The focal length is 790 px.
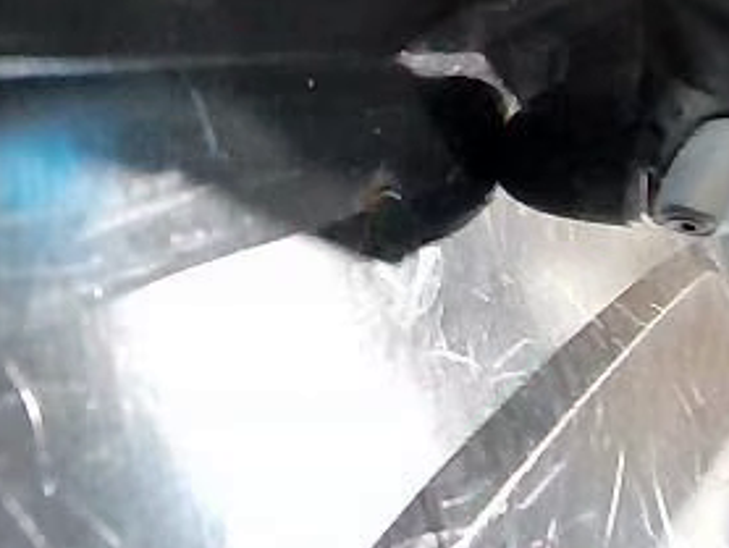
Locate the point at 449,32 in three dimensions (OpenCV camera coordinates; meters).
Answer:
(0.014, -0.039, 0.129)

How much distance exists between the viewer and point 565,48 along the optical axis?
0.127m

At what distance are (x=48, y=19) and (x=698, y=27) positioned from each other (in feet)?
0.258

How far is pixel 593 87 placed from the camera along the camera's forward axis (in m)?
0.126

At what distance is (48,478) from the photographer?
8.7cm

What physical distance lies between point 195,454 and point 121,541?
0.55 inches

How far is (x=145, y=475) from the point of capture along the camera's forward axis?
0.310 ft

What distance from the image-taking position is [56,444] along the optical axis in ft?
0.291

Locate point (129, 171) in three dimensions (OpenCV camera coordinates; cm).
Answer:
(-3.2, -1.4, 10.6)

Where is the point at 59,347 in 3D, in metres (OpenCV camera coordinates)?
(-0.037, 0.009, 0.092)

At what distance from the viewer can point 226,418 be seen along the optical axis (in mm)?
103

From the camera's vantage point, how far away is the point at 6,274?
91 millimetres

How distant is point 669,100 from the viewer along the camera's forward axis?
0.379 ft

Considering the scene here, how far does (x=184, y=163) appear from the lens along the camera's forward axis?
110mm
